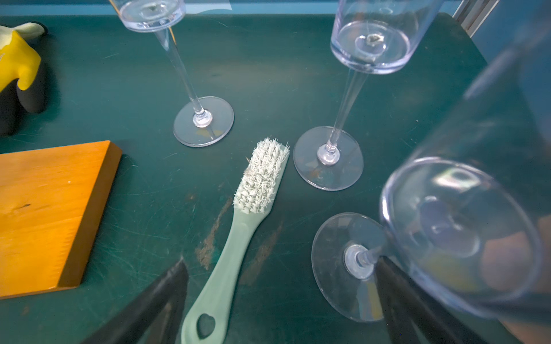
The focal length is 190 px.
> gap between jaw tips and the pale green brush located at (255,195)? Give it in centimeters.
7.9 centimetres
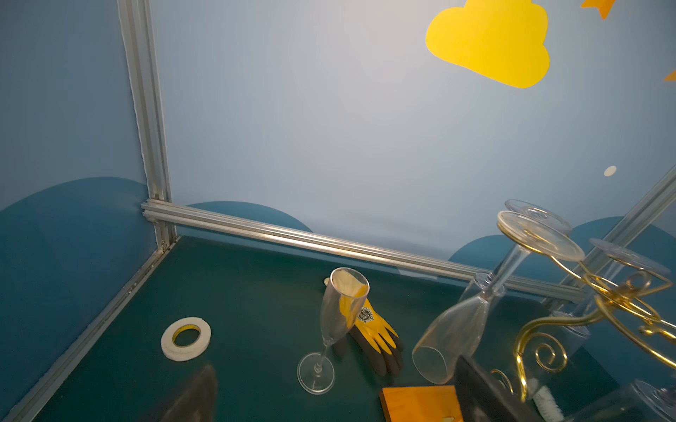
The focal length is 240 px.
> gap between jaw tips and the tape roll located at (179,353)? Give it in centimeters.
39.4 centimetres
